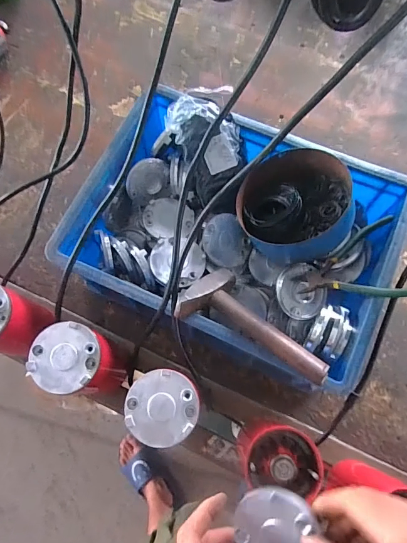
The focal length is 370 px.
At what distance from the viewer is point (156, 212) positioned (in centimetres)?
55.6

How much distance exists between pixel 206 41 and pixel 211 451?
76.6cm

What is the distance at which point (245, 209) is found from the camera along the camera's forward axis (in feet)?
1.693

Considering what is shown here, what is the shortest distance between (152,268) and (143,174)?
0.153 m

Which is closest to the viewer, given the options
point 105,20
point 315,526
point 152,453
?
point 315,526

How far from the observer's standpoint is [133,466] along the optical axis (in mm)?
1200

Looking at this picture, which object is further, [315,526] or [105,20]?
[105,20]

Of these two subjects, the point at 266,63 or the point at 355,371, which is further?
the point at 266,63

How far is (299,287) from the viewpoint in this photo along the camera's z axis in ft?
1.642

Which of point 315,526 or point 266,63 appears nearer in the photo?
point 315,526

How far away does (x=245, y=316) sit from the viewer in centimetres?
43.2

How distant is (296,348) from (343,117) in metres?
0.496

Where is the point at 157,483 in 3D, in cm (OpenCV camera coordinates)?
(-14.7, 67.9, 118.5)

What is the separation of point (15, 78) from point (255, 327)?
709 mm

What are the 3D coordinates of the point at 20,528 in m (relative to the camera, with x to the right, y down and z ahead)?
(-0.606, 0.850, 1.221)

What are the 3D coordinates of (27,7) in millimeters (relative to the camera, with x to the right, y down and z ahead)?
(-369, -554, 790)

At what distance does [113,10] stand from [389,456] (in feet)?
3.212

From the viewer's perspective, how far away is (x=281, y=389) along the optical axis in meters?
0.547

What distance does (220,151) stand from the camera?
20.43 inches

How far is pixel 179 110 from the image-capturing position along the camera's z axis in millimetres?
495

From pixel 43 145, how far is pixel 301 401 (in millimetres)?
632

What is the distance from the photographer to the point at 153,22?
798 millimetres

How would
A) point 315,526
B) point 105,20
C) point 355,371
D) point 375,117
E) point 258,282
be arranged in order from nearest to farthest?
point 315,526, point 355,371, point 258,282, point 375,117, point 105,20
